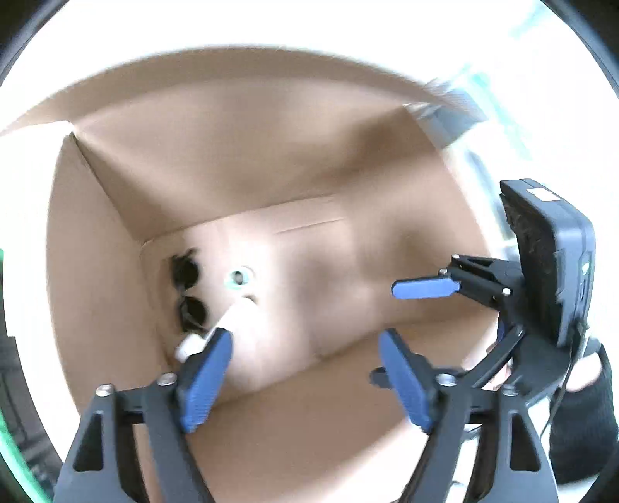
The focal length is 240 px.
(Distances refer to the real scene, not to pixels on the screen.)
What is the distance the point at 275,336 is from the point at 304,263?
167 mm

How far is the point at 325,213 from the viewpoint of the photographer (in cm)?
56.2

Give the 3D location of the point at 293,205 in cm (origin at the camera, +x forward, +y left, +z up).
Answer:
(54.1, 3.2, 13.4)

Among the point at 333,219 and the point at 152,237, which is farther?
the point at 333,219

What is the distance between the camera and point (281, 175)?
418 mm

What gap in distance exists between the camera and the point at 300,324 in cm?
48.3

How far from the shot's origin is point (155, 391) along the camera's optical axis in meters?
0.077

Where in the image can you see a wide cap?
[190,347]

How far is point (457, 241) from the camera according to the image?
1.088 ft

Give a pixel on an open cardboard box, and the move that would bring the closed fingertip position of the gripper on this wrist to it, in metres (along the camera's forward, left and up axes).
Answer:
(240, 163), offset (0.208, 0.104, 0.191)

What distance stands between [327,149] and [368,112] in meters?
0.102

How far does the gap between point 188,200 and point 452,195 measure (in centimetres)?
44.6

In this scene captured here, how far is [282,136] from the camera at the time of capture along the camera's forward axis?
0.314 meters

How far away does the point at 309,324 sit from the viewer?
49.0 cm

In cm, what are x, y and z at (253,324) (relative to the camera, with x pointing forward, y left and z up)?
(45.3, 10.6, -12.2)

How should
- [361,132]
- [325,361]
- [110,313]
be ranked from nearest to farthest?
[110,313]
[361,132]
[325,361]

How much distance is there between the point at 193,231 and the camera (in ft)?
1.503

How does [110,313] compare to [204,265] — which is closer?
[110,313]

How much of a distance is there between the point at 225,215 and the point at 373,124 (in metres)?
0.343

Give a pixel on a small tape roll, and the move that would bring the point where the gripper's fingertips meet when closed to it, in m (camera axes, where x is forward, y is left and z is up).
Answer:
(239, 277), offset (0.335, 0.137, 0.007)

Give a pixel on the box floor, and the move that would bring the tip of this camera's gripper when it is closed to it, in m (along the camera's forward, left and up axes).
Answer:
[387,263], offset (0.355, -0.170, 0.034)
